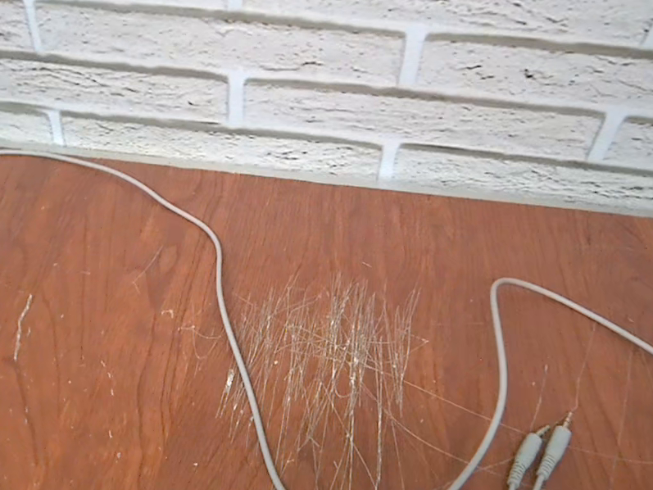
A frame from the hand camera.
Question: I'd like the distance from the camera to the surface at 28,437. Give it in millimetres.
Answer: 290mm

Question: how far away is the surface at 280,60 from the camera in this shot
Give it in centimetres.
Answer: 45.9cm

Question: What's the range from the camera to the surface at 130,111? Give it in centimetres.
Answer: 48.9cm

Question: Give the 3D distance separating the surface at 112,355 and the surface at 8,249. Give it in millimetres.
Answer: 130mm

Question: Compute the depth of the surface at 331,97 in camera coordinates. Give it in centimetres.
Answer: 47.6cm

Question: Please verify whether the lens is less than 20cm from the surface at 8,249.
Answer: no

